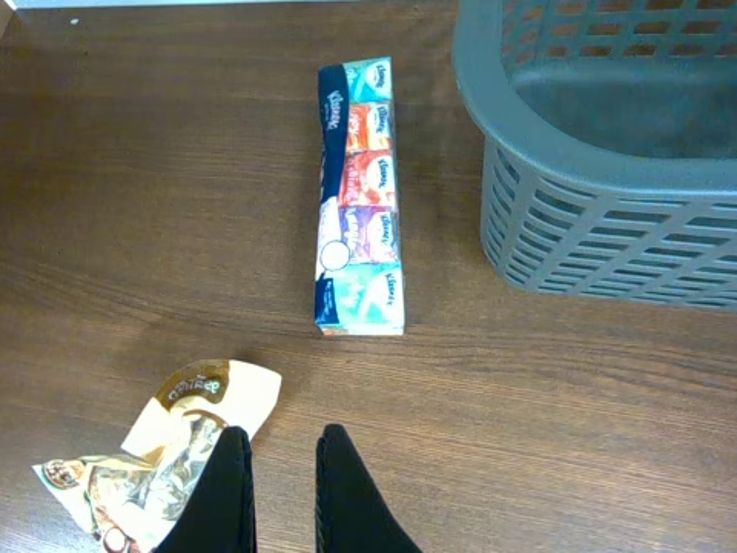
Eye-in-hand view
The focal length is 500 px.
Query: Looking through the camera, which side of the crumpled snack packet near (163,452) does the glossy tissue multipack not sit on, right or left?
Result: left
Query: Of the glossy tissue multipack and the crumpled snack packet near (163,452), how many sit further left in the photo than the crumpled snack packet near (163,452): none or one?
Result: none
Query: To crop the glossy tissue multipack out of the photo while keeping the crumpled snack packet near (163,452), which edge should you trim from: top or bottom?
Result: top
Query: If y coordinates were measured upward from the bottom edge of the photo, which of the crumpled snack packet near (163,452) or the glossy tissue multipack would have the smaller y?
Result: the crumpled snack packet
